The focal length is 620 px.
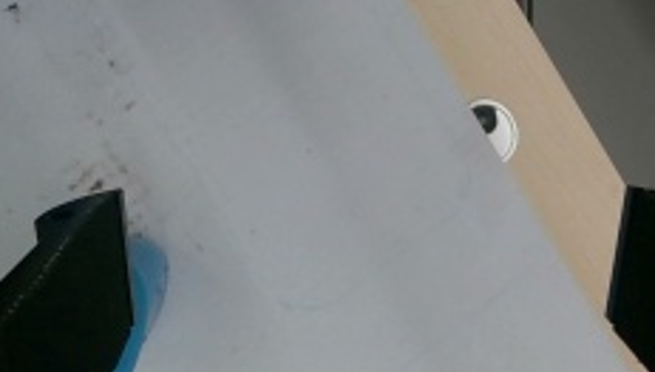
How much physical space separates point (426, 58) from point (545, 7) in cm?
90.8

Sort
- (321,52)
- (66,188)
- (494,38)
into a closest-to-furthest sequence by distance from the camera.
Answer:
(66,188)
(321,52)
(494,38)

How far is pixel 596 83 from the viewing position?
4.213ft

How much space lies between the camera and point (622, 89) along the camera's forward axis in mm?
1295

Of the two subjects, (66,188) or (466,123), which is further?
(466,123)

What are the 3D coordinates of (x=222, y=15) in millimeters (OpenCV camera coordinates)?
(-77, -124, 446)

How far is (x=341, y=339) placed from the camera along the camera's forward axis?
458 mm

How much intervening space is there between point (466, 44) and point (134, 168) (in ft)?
0.919

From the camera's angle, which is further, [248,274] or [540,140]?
[540,140]

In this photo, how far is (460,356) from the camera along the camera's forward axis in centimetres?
47.7

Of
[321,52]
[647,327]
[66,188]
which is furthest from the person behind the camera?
[321,52]

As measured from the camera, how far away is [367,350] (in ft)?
1.514

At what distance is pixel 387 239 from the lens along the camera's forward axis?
0.467m

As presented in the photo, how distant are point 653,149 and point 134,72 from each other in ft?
3.929

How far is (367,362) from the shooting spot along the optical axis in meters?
0.461

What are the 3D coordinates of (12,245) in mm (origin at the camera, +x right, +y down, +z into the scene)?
(-215, 41, 413)

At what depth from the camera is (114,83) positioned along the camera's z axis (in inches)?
16.90

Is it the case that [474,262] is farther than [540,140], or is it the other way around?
[540,140]

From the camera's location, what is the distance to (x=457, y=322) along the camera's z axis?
1.565 feet

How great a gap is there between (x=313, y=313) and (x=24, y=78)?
263mm

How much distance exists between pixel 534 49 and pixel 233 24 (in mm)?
251

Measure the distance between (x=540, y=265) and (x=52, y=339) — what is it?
0.466m

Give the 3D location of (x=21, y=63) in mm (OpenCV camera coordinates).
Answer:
(-212, -84, 417)
